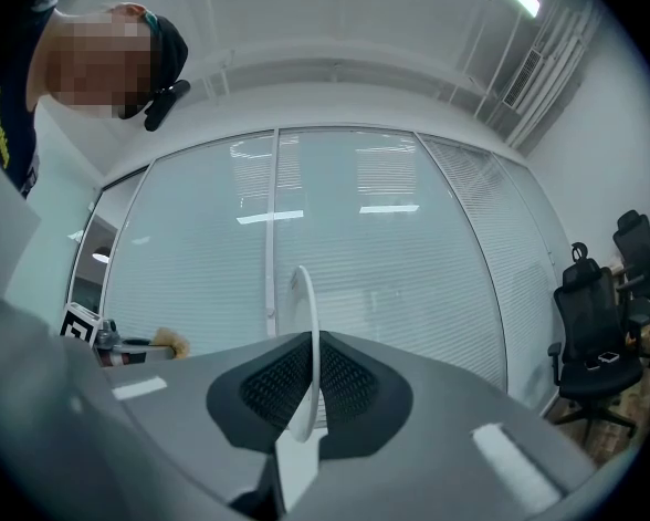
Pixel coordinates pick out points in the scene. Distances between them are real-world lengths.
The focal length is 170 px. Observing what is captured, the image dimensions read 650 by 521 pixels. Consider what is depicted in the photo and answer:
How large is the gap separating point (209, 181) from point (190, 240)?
0.38 metres

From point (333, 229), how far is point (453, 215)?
69.1 centimetres

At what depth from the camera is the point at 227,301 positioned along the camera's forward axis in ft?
1.95

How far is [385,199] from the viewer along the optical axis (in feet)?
2.57

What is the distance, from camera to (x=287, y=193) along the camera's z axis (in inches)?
30.37

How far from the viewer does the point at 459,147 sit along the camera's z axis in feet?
3.46

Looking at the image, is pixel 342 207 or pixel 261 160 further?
pixel 261 160

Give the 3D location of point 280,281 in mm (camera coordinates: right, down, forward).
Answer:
(-173, 82, 631)

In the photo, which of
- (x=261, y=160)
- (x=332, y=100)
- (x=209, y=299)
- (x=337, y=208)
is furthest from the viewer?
(x=332, y=100)

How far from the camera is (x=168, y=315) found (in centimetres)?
54.3

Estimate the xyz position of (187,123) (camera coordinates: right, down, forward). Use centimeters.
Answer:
(-136.3, -135.4, 104.4)

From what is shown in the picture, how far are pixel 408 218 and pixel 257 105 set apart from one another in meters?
1.62

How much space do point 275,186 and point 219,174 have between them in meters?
0.39

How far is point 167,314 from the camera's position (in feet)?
1.78

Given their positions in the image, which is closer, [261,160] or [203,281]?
[203,281]

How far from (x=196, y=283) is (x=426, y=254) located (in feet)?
3.34

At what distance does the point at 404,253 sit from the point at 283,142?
98.2cm

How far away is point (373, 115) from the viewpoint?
106.4 cm

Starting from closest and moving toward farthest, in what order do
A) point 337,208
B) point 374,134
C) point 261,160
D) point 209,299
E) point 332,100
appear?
point 209,299
point 337,208
point 261,160
point 374,134
point 332,100

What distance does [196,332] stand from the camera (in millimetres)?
540

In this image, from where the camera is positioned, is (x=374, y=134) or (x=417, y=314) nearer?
(x=417, y=314)

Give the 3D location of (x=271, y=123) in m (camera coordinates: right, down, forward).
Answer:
(-0.392, -1.017, 0.980)

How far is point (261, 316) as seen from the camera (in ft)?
1.92
